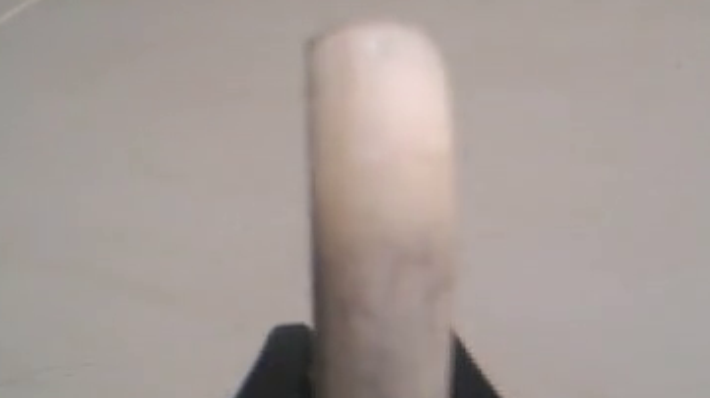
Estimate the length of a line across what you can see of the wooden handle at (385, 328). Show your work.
Physical span ≈ 1.1 cm
Edge pixels: (317, 330), (451, 327)
Apparent span = sqrt((451 - 317)^2 + (330 - 327)^2) = 134 px
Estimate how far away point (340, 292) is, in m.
0.075
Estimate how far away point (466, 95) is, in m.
0.482
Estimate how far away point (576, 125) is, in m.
0.433
